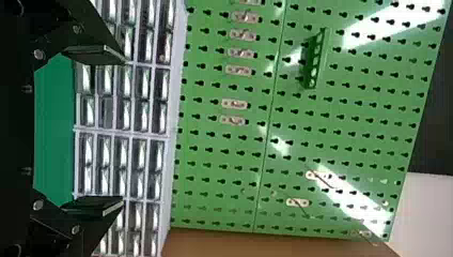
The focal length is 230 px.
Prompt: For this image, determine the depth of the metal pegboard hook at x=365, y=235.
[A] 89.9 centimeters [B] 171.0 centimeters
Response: A

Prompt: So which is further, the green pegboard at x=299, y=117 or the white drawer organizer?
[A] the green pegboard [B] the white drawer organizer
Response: A

